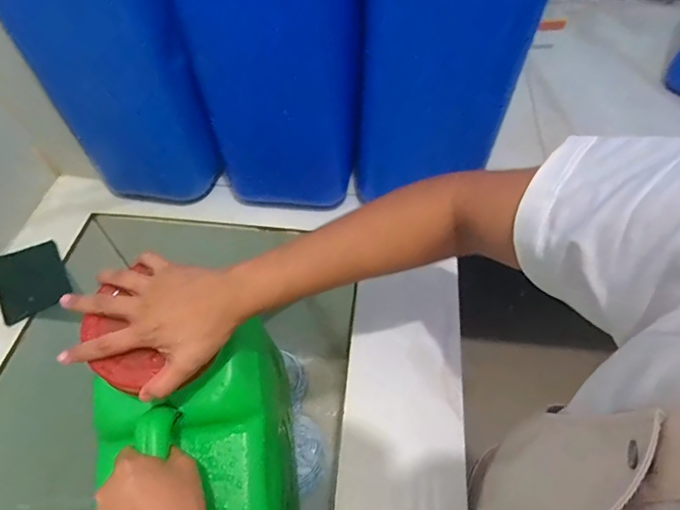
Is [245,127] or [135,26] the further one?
[245,127]

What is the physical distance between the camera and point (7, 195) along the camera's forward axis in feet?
2.018

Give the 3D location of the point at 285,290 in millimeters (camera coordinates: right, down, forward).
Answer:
(-46, 30, 367)

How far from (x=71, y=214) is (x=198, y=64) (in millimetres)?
324

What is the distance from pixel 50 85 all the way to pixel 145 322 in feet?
1.105

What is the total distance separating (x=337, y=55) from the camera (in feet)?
1.498

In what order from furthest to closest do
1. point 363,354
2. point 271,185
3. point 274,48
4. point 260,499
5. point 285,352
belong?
point 285,352 > point 271,185 > point 363,354 > point 274,48 > point 260,499

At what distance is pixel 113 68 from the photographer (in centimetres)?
49.8

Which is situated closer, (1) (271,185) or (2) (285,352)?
(1) (271,185)

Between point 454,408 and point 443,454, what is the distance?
50mm

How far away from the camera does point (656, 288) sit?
20.7 centimetres

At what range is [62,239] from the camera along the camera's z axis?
0.623 meters

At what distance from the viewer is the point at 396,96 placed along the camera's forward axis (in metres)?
0.478

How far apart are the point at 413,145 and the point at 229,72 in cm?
22.5

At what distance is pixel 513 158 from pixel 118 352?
1.850ft

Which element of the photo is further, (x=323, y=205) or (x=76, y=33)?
(x=323, y=205)

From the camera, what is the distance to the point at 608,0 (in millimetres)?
968

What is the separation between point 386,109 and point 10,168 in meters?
0.520

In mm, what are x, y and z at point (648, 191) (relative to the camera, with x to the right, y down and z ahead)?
(149, -31, 212)

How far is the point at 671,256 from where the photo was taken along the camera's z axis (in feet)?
0.646

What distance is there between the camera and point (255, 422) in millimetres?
447

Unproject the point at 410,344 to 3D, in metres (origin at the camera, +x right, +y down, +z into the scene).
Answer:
(0.084, 0.106, 0.517)

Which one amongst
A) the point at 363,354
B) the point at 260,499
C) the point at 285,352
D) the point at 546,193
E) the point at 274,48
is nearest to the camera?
the point at 546,193
